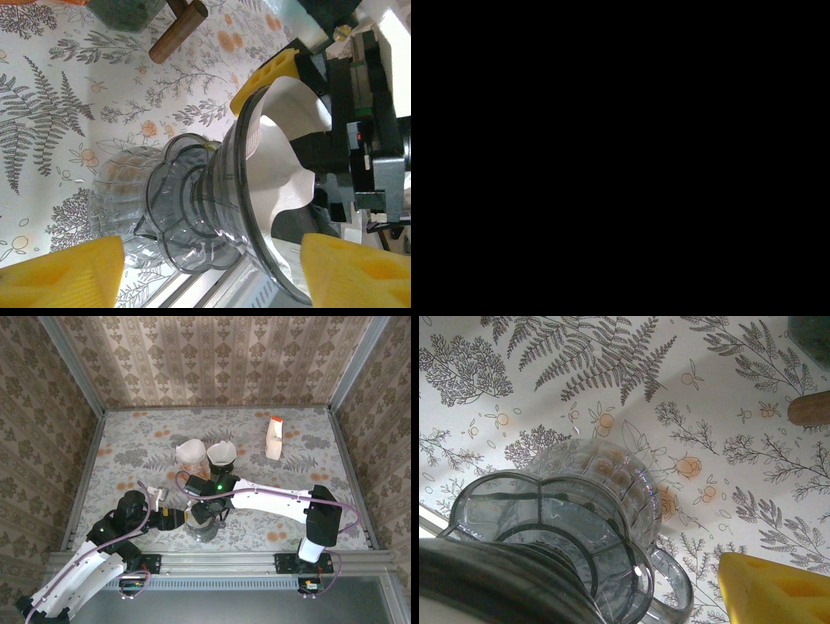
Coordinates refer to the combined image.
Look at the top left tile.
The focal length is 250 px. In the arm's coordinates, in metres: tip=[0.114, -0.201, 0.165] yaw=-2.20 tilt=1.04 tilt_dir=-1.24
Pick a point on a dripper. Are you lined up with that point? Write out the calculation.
Dripper: pixel (218, 212)
Spot straight below the gripper: (76, 244)
Gap right in the image ~ 0.014 m
Gap up in the image ~ 0.014 m
Image right, in the arm's axes = (cos(yaw), sin(yaw)) = (cos(-2.20), sin(-2.20)) = (-0.589, -0.808)
Image up, in the arm's axes = (-sin(yaw), cos(yaw)) = (0.808, -0.589)
Move = gap right * image right + gap up * image up = 0.014 * (-0.589, -0.808) + 0.014 * (0.808, -0.589) = (0.003, -0.020) m
Goal = tip + move = (0.114, -0.201) + (0.003, -0.020) = (0.117, -0.221) m
Length of the move = sqrt(0.003**2 + (-0.020)**2) = 0.02022 m
Lined up (within 0.02 m)? 0.02022 >= 0.02, so no
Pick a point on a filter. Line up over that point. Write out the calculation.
Filter: pixel (282, 144)
Spot straight below the gripper: (76, 244)
Gap right in the image ~ 0.025 m
Gap up in the image ~ 0.042 m
Image right, in the arm's axes = (cos(yaw), sin(yaw)) = (cos(-2.20), sin(-2.20)) = (-0.589, -0.808)
Image up, in the arm's axes = (-sin(yaw), cos(yaw)) = (0.808, -0.589)
Move = gap right * image right + gap up * image up = 0.025 * (-0.589, -0.808) + 0.042 * (0.808, -0.589) = (0.019, -0.045) m
Goal = tip + move = (0.114, -0.201) + (0.019, -0.045) = (0.133, -0.246) m
Length of the move = sqrt(0.019**2 + (-0.045)**2) = 0.049 m
Lined up already (within 0.02 m)? 0.049 >= 0.02, so no
